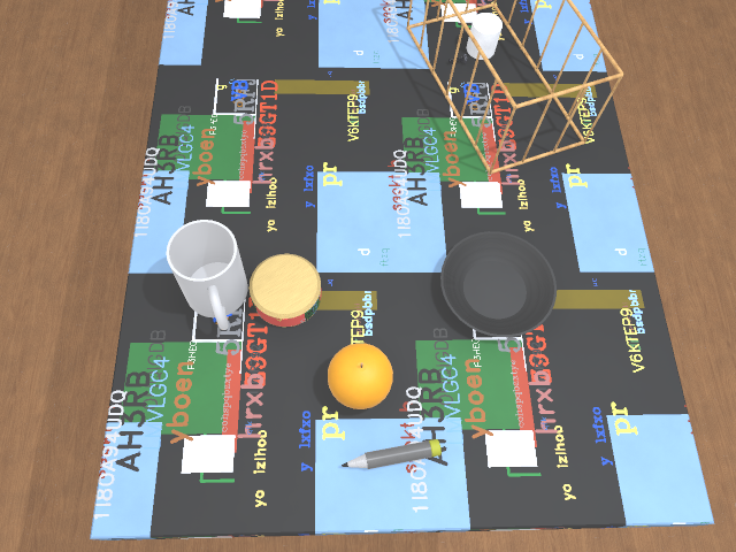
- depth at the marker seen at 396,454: 0.716 metres
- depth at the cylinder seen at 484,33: 0.947 metres
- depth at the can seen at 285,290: 0.775 metres
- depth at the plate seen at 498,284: 0.827 metres
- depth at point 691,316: 1.756 metres
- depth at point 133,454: 0.719 metres
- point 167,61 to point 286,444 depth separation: 0.229 metres
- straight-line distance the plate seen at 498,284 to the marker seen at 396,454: 0.253 metres
